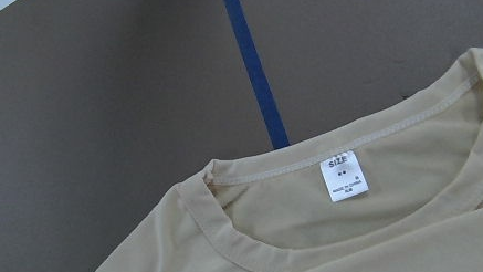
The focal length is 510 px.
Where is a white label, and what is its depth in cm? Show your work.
Location: (343, 176)
Edge pixels: (336, 154), (350, 196)
Size in pixels = √((350 - 336)² + (196 - 154)²) = 44 px
Physical size ≈ 2.6 cm
Distance = focal length · physical size / size in pixels = 510 · 2.6 / 44 = 30.1 cm
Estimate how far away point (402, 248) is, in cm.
26.7
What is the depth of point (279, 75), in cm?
32.3
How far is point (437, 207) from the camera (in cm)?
26.7
